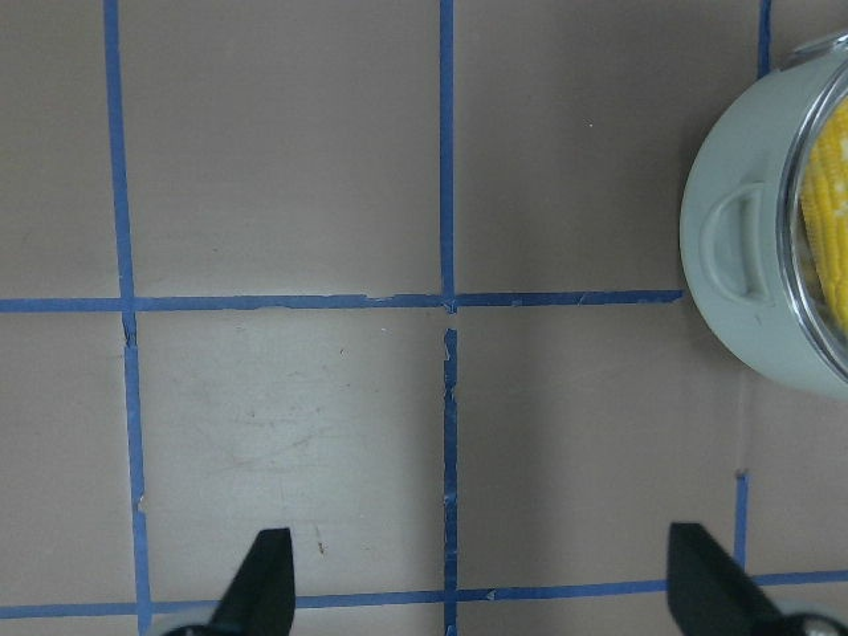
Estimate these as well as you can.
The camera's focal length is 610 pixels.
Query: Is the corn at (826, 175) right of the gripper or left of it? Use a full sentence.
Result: Aligning the TCP with the corn at (826, 175) requires a shift to the right.
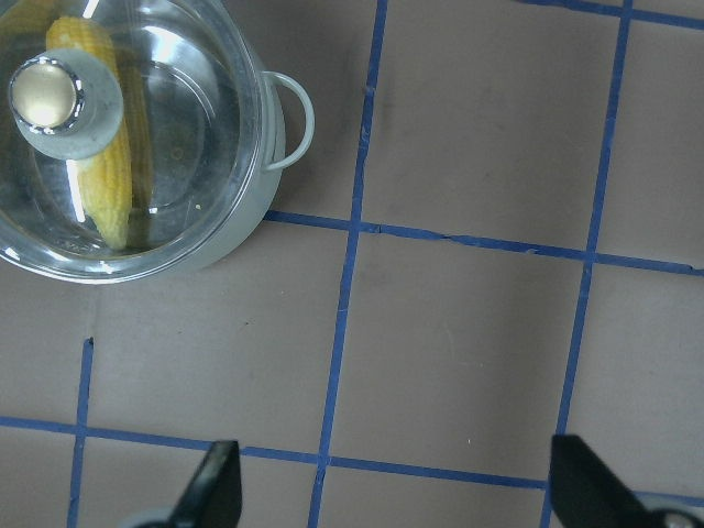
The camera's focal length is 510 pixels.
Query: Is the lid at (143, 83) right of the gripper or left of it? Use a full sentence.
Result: Aligning the TCP with the lid at (143, 83) requires a shift to the left.
